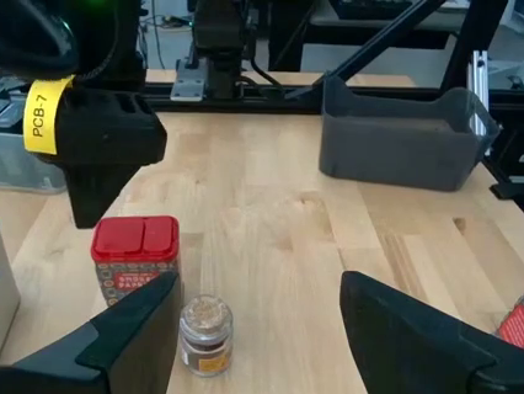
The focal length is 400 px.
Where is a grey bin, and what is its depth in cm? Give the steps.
Pixel: (397, 142)
Endpoints: (323, 128), (490, 143)
Apparent size = √((490 − 323)² + (143 − 128)²) = 168 px
Real size ≈ 18.8 cm
Distance from the camera = focal length × real size ÷ apparent size = 400 × 18.8 ÷ 168 = 44.8 cm
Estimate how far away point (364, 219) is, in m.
0.448
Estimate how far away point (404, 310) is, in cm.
7.9
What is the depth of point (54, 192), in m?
0.475
